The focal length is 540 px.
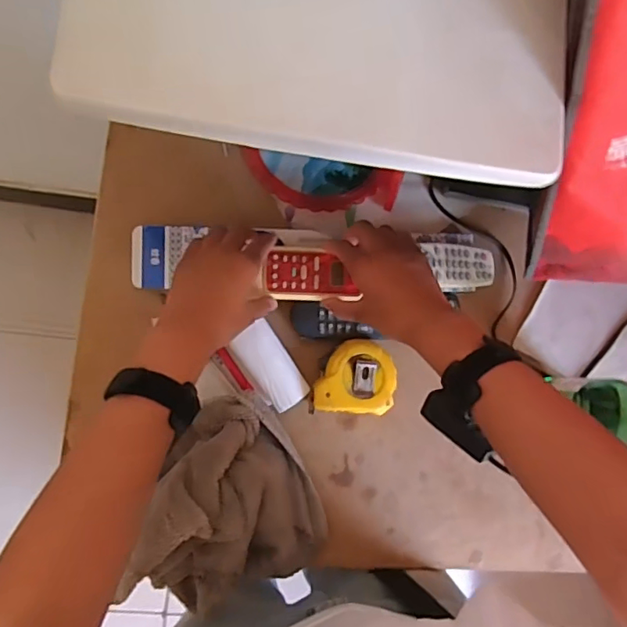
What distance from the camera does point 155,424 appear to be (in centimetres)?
38.0

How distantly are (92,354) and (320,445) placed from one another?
0.250 meters

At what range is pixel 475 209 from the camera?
63.1 cm

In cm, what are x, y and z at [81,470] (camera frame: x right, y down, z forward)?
(-14.9, 10.1, 34.5)

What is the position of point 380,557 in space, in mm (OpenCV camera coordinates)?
(71, 258, 567)

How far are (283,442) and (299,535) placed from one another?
0.320 feet

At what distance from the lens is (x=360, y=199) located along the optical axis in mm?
608

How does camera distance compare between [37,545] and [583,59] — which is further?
[583,59]

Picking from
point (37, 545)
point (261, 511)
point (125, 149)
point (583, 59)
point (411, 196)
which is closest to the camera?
point (37, 545)

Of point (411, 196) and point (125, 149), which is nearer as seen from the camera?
point (125, 149)

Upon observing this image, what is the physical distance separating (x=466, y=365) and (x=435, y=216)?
0.260 meters

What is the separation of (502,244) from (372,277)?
23.1cm

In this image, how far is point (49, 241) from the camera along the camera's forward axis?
1394 mm

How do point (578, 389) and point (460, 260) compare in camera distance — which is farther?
point (460, 260)

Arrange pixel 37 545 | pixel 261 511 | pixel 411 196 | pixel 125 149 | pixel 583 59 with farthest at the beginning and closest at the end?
pixel 411 196 → pixel 125 149 → pixel 261 511 → pixel 583 59 → pixel 37 545

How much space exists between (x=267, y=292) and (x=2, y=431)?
1139mm

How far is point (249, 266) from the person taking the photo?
473 mm

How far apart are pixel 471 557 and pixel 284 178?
0.459 meters

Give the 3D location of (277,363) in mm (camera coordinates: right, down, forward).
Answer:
(-36, 51, 545)

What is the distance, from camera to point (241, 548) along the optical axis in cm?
48.6

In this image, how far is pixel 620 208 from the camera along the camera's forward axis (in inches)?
18.30

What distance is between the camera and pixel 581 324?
2.151 ft

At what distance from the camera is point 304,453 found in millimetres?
565
